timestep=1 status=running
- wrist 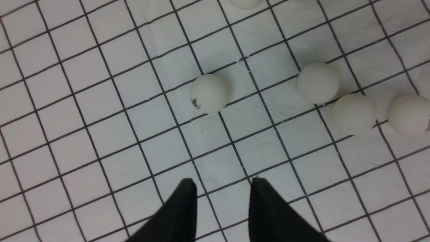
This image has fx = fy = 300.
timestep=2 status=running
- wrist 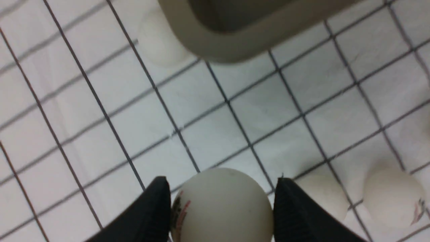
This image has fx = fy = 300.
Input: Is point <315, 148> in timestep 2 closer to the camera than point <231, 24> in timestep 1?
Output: yep
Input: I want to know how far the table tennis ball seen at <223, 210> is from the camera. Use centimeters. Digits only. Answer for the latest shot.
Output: 11.1
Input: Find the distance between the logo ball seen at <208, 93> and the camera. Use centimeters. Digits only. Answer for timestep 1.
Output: 28.8
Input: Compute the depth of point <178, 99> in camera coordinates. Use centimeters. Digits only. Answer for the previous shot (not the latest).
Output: 32.6
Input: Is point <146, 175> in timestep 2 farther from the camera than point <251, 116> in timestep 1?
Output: nope
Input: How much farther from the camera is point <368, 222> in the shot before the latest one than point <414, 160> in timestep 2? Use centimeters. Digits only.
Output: 8.1
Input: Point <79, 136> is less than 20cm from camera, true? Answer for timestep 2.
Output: nope
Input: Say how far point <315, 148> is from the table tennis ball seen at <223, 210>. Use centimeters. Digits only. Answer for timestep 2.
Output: 13.4
